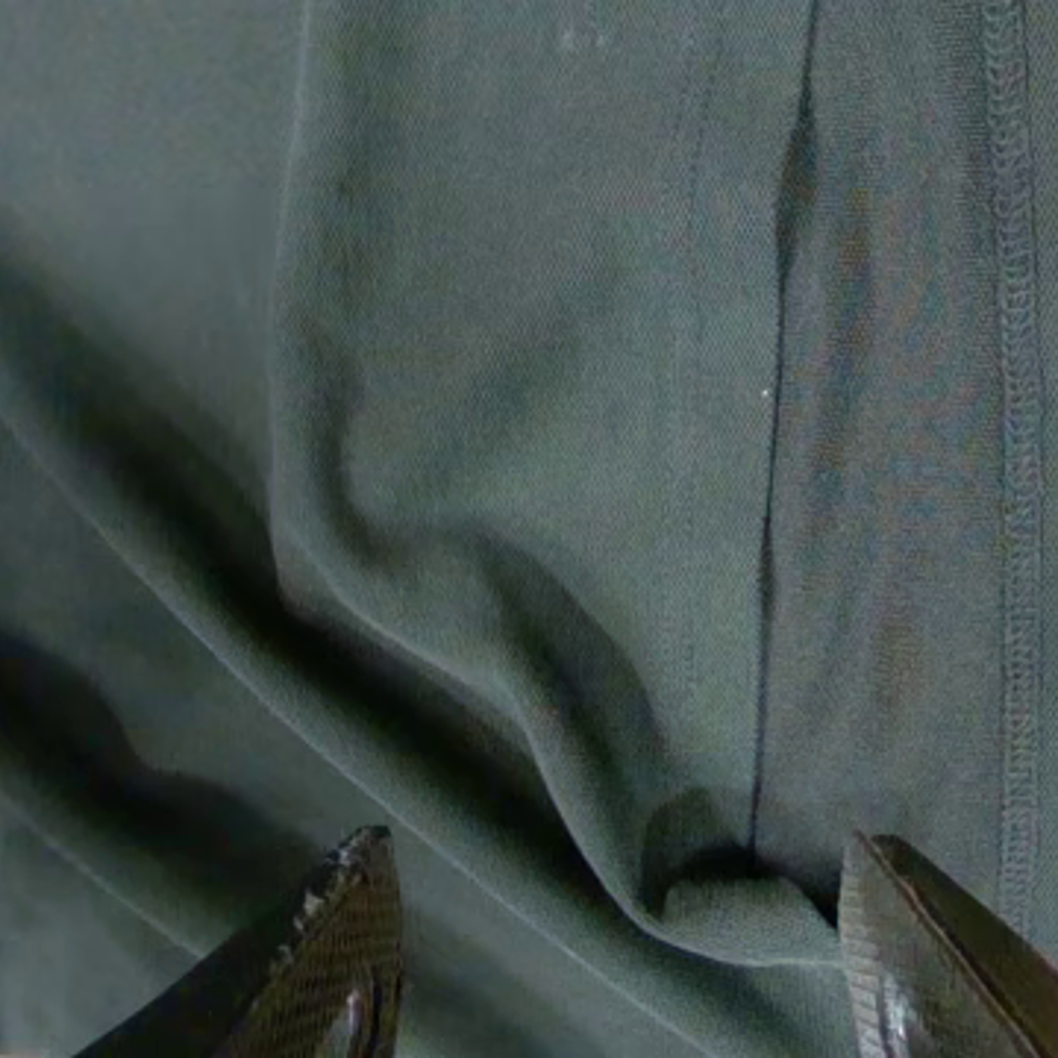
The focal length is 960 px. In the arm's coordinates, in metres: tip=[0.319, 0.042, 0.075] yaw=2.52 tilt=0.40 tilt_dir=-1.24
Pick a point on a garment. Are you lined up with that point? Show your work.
Garment: pixel (480, 368)
Spot straight below the gripper: (797, 626)
Error right in the picture ~ -0.064 m
Error up in the picture ~ 0.045 m
Picture right, in the arm's axes = (cos(yaw), sin(yaw)) = (cos(2.52), sin(2.52)) = (-0.813, 0.582)
Picture up, in the arm's axes = (-sin(yaw), cos(yaw)) = (-0.582, -0.813)
Move = error right * picture right + error up * picture up = -0.064 * (-0.813, 0.582) + 0.045 * (-0.582, -0.813) = (0.026, -0.074) m
Target = tip + move = (0.319, 0.042) + (0.026, -0.074) = (0.345, -0.032) m
Distance to move = sqrt(0.026**2 + (-0.074)**2) = 0.078 m
Lined up (within 0.02 m)? 0.078 >= 0.02, so no
